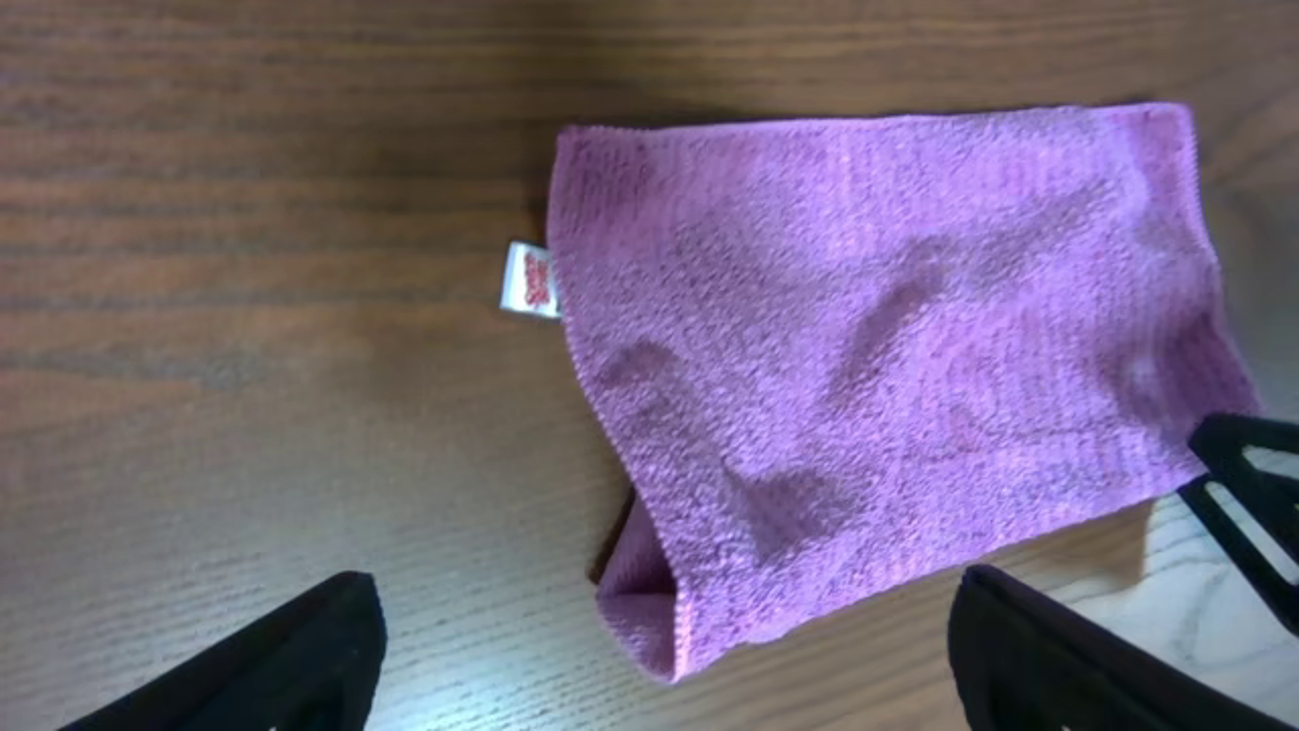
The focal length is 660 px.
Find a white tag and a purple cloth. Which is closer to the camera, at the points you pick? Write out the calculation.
White tag: at (530, 293), depth ≈ 20.2 cm
Purple cloth: at (908, 362), depth ≈ 23.3 cm
Compare the depths: 20.2 < 23.3
Closer to the camera: white tag
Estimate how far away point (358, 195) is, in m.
0.186
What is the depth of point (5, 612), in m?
0.160
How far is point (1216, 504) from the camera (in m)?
0.284
